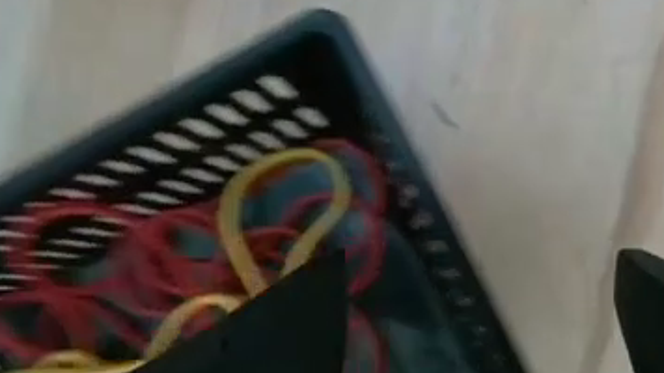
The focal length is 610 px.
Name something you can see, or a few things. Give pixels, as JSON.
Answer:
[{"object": "black mesh tray", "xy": [355, 55]}]

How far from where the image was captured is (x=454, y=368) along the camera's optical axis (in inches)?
6.89

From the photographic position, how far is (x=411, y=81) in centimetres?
18.4

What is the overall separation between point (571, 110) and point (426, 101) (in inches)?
1.74

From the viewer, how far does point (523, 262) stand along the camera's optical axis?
176 millimetres

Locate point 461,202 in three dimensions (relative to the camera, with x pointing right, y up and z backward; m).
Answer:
(0.040, -0.005, -0.181)

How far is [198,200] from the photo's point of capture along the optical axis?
7.19 inches

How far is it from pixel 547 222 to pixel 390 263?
48 millimetres

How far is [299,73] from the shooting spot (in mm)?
140

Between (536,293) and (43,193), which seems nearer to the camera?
(43,193)

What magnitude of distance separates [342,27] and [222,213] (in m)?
0.069

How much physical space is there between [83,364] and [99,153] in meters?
0.080

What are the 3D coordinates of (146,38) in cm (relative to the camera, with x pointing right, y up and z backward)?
(-5.9, 4.8, -20.4)

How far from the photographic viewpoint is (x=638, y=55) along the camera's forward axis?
16.8 centimetres

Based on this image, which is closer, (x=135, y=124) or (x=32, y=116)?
(x=135, y=124)

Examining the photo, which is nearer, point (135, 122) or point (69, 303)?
point (135, 122)

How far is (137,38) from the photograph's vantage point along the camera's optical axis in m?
0.205

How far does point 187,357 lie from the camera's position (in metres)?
0.070
